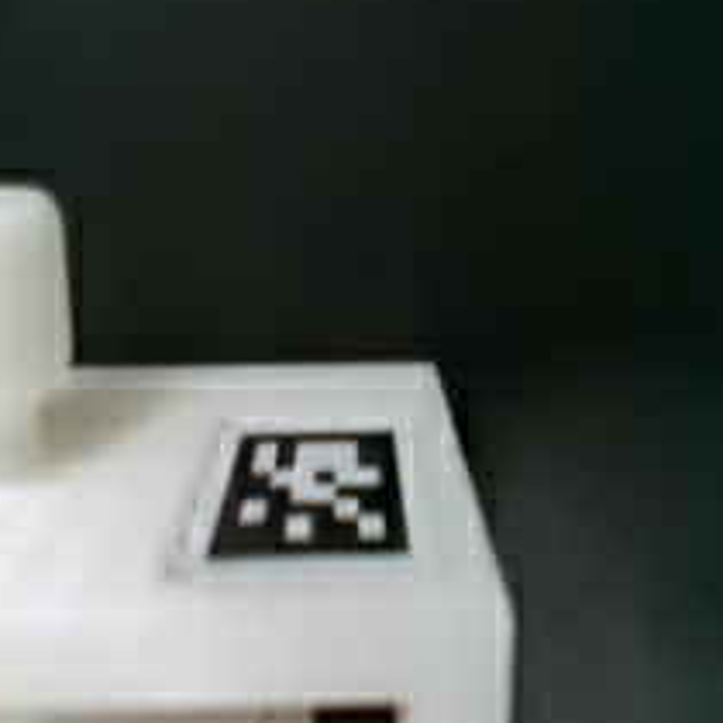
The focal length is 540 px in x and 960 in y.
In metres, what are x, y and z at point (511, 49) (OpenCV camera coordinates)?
(0.023, -0.026, 0.082)

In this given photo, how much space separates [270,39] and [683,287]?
0.069 meters

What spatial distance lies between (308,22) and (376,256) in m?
0.023

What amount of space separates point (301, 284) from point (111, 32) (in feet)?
0.116

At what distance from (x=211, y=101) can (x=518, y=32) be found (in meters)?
0.047

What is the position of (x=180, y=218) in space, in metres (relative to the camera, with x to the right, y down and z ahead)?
(-0.029, -0.013, 0.087)

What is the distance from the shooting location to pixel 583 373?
0.090m

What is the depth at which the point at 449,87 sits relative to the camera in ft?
0.273

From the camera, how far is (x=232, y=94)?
84 millimetres

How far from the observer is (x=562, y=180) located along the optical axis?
85mm

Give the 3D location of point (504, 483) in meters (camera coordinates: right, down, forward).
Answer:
(0.025, 0.012, 0.093)

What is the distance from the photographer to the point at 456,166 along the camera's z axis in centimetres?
8.5

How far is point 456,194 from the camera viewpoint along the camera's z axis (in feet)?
0.281

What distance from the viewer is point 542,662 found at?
3.89 inches

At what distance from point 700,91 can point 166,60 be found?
8.1 cm

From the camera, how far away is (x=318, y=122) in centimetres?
8.4

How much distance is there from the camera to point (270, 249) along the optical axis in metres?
0.088
